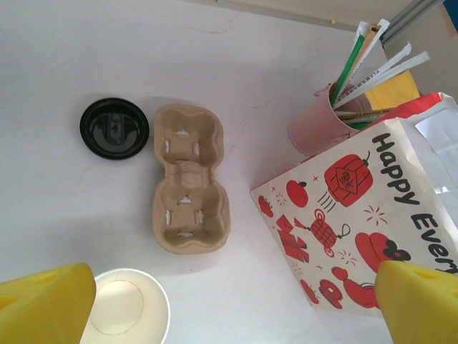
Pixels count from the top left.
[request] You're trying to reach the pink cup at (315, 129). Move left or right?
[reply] Right, no doubt.
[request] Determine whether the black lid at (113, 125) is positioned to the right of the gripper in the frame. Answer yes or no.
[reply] No.
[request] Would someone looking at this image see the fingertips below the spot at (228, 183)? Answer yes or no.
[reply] Yes.
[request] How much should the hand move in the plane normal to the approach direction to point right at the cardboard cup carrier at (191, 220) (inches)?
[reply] Go 2.3 in to the left and 6.6 in down.
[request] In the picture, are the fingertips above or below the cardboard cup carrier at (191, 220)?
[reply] The fingertips appear below the cardboard cup carrier at (191, 220) in the picture.
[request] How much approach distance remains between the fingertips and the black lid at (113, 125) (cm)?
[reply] 32.2 cm.
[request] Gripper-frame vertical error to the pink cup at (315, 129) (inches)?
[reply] The gripper's vertical error to the pink cup at (315, 129), expressed in its own frame, is 2.7 in down.
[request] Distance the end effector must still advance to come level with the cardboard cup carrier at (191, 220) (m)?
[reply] Approximately 0.268 m.
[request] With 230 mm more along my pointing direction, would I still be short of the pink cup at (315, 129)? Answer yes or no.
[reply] Yes.
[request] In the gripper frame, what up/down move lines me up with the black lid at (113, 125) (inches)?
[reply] The gripper's vertical error to the black lid at (113, 125), expressed in its own frame, is 1.7 in down.
